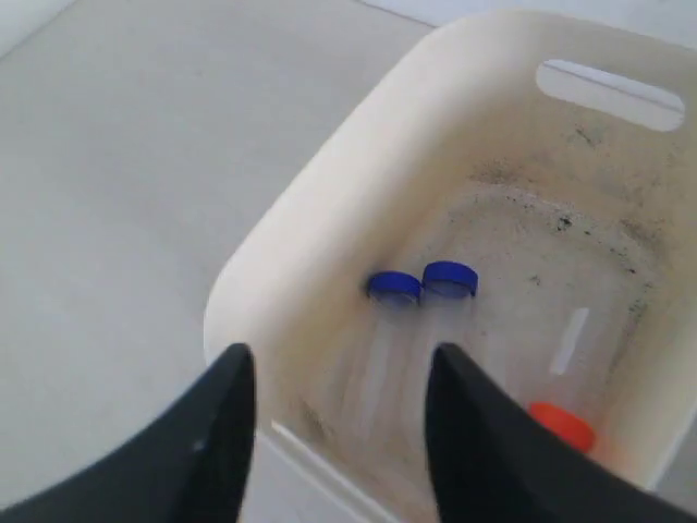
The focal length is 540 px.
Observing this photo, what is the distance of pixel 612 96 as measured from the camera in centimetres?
29.7

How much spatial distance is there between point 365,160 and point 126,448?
0.736ft

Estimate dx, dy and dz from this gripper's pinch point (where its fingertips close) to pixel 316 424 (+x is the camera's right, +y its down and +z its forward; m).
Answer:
(-0.018, 0.084, 0.214)

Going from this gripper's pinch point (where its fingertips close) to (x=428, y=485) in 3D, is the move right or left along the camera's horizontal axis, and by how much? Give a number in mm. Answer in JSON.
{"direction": "right", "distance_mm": 47}

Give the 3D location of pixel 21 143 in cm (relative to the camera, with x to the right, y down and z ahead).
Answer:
(-33.3, -9.7, 55.5)

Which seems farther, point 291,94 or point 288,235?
point 291,94

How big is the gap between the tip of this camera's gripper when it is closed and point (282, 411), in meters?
0.19

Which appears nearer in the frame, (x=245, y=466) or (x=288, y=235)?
(x=245, y=466)

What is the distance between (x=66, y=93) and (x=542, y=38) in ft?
1.65

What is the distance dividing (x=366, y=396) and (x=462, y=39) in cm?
21.9

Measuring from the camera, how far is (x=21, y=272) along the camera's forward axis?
46.4 cm

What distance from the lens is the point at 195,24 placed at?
601 mm

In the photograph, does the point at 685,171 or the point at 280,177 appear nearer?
the point at 685,171

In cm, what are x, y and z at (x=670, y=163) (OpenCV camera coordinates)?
(17.9, -4.1, 30.0)

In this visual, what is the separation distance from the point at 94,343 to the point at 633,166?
1.287 feet

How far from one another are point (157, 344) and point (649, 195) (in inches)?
13.63

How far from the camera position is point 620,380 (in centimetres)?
31.8

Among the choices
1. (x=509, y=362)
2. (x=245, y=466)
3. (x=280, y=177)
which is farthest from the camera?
(x=280, y=177)

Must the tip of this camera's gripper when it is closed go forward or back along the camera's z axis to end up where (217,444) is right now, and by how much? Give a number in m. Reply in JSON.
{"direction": "back", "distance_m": 0.040}

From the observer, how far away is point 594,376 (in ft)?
1.06

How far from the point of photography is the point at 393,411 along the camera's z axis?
33.3 centimetres

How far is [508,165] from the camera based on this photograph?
38.6 centimetres

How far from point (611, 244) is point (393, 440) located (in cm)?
19.3

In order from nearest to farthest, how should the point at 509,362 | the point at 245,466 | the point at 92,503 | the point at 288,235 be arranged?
the point at 92,503
the point at 245,466
the point at 288,235
the point at 509,362

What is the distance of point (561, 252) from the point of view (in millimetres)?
367

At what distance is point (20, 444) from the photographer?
382 millimetres

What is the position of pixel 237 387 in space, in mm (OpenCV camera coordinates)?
(-20, 27, 97)
